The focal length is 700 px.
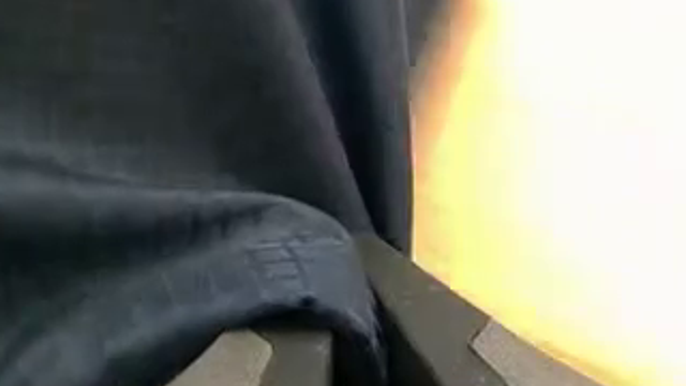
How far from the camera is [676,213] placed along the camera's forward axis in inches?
9.61

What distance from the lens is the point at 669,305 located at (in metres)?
0.238

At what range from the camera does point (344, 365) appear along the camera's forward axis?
78 mm

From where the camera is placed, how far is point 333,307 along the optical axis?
0.078 metres

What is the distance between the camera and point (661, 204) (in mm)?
247

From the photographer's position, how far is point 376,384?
0.261 feet

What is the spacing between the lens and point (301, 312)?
7.6 cm

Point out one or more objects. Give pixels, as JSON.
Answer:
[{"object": "navy cloth", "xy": [24, 80]}]
